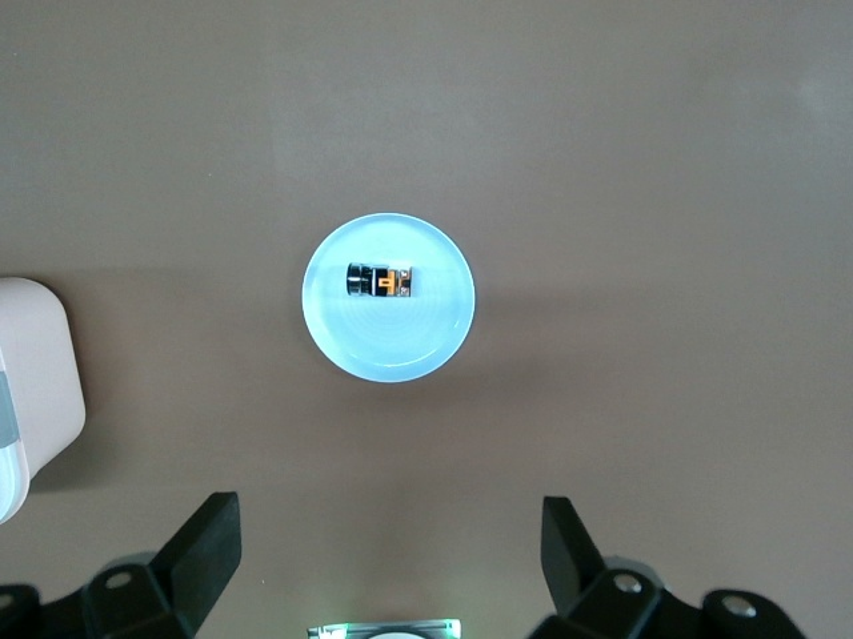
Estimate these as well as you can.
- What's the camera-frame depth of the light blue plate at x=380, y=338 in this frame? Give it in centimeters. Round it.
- 58 centimeters.
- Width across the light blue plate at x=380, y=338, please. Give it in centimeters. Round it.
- I'd put it at 18 centimeters.
